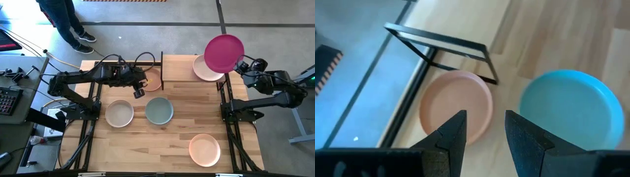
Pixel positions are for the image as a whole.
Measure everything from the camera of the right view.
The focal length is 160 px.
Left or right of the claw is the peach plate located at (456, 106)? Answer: Left
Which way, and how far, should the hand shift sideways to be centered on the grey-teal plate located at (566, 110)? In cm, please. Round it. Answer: Right by 18 cm
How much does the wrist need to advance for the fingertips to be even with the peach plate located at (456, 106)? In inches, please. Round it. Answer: 10 in
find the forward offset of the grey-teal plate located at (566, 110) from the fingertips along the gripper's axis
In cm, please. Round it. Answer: 20 cm
